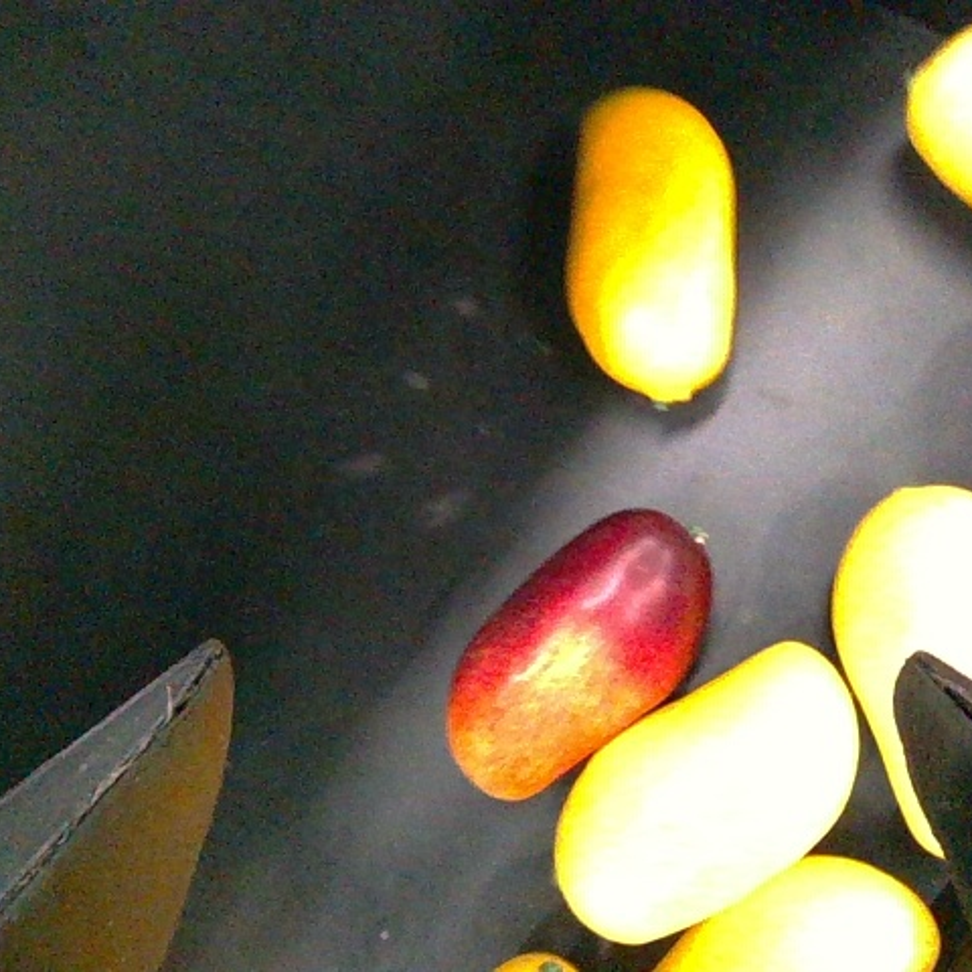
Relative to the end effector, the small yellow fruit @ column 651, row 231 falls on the right.
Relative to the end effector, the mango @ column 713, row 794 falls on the right.
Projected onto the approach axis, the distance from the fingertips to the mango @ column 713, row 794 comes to 8 cm.
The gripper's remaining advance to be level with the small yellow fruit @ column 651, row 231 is 20 cm.
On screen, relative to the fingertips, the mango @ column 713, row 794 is lower.
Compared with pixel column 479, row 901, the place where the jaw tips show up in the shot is higher.
